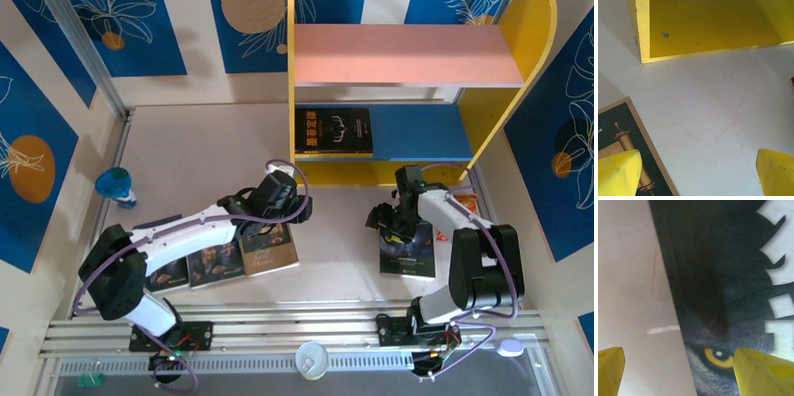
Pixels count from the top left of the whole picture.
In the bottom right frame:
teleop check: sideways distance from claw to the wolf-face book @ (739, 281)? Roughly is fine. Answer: 3 cm to the right or so.
